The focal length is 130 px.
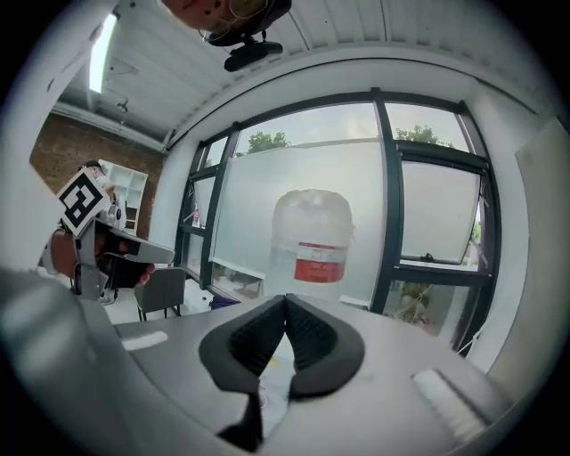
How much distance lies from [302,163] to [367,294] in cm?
110.0

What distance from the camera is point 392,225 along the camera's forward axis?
2.168 feet

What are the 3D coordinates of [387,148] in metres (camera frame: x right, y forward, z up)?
(0.692, 0.687, 0.539)

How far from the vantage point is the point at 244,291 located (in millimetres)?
1266

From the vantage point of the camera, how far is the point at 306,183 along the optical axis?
1.020 metres

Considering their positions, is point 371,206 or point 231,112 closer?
point 371,206

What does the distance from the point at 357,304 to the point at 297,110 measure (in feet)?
5.948

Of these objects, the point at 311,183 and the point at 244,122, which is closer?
the point at 311,183

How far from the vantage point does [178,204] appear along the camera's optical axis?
1.759 meters

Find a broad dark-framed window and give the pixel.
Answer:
(313, 160)

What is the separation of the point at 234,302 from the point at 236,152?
1.680 m

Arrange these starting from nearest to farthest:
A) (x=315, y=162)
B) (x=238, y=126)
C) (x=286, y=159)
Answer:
1. (x=315, y=162)
2. (x=286, y=159)
3. (x=238, y=126)

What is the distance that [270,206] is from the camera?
115.5cm

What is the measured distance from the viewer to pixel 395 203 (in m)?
0.659

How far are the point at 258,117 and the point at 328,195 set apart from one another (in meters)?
1.696

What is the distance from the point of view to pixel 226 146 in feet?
4.753

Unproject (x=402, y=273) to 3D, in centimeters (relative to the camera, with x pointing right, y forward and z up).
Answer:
(68.6, 61.3, -26.3)

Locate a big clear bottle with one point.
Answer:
(313,235)

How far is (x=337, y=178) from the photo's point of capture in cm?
91.6
